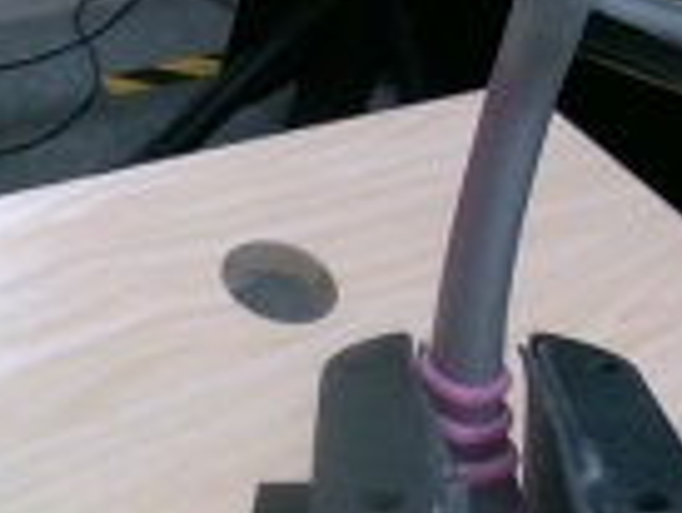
the spot at pixel (599, 176) compared to the spot at pixel (530, 510), nearer:
spot at pixel (530, 510)
the spot at pixel (609, 17) compared to the spot at pixel (57, 112), nearer:
spot at pixel (609, 17)
the spot at pixel (594, 32) compared to the spot at pixel (17, 166), nearer:
spot at pixel (594, 32)
